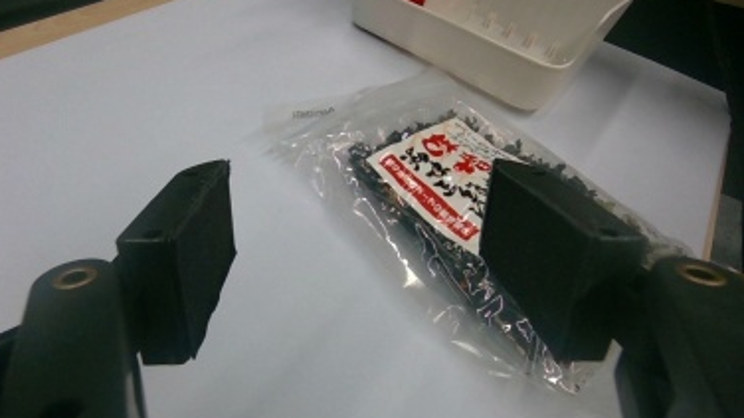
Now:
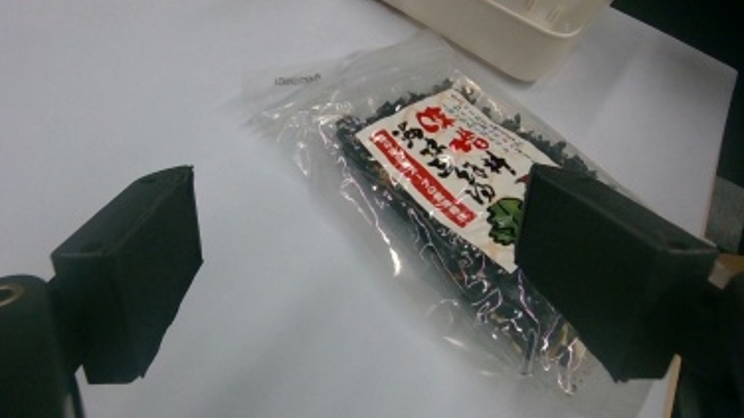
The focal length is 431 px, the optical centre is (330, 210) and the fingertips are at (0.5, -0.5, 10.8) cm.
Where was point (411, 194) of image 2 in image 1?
[418, 212]
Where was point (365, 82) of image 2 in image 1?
[374, 113]
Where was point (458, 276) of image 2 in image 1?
[463, 284]
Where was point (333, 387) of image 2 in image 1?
[349, 386]
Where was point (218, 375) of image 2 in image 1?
[245, 376]
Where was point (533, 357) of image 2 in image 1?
[535, 358]
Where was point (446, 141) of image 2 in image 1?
[450, 164]
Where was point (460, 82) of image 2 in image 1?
[463, 112]
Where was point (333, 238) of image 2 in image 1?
[347, 252]
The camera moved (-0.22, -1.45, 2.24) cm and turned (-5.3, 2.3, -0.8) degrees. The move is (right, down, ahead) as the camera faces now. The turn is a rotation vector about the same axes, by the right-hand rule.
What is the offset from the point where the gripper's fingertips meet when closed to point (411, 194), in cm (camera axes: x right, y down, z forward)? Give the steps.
Same point in image 1: (418, 212)
Lens distortion: small
Without the rotation = (418, 212) rotated by (5.3, -2.3, 0.8) degrees = (401, 173)
Parallax in y = 173 - 194 = -21 px
Pixels from centre = 173 - 210 = -37 px
Depth = (focal length * move down - pixels from centre * move ahead) / parallax = (431 * (-1.45) - (-37) * 2.24) / (-21) = (-624.95 - (-82.88)) / (-21) = -542.07 / (-21) = 25.8 cm
Right of the camera = (x - centre x) * depth / focal length = (411 - 330) * 25.8 / 431 = 4.8 cm
Down from the camera = (y - centre y) * depth / focal length = (194 - 210) * 25.8 / 431 = -1.0 cm
Offset = (right, down, depth) - fingertips = (4.8, -1.0, 25.8) - (0.5, -0.5, 10.8) = (4.3, -0.5, 15.0) cm
Between the fingers? no
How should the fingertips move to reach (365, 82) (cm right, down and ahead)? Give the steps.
Same point in image 1: (374, 113)
Lens distortion: small, but the shift is too small to rely on once the turn is undone
Depth by eye ~ 32.0 cm
Right of the camera = (x - centre x) * depth / focal length = (365 - 330) * 32.0 / 431 = 2.6 cm
Down from the camera = (y - centre y) * depth / focal length = (82 - 210) * 32.0 / 431 = -9.5 cm
Offset = (right, down, depth) - fingertips = (2.6, -9.5, 32.0) - (0.5, -0.5, 10.8) = (2.1, -9.0, 21.2) cm
Between the fingers? no
